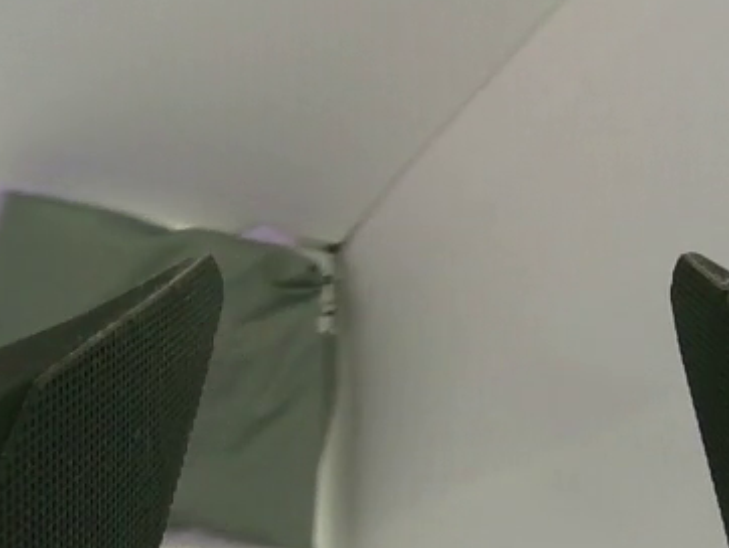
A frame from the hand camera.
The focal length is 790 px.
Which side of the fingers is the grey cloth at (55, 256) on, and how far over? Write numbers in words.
left by twenty-five centimetres
